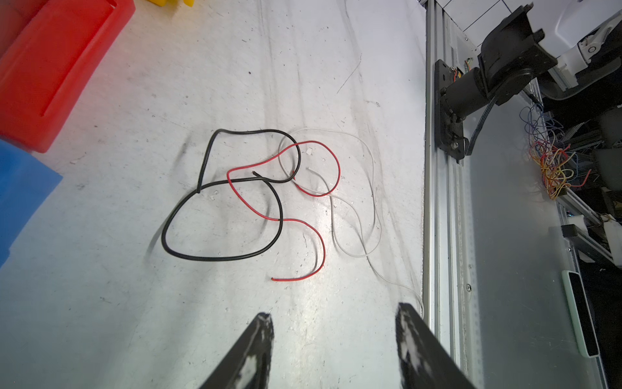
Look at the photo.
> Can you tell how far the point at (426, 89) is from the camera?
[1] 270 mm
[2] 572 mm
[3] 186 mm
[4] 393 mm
4
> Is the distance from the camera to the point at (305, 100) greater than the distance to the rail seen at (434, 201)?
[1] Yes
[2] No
2
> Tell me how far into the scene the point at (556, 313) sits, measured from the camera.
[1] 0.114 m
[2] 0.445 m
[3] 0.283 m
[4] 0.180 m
2
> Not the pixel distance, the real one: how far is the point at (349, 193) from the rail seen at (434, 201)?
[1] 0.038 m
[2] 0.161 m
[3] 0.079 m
2
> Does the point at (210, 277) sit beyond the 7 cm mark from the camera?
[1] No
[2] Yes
2
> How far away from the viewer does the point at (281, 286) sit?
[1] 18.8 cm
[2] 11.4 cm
1
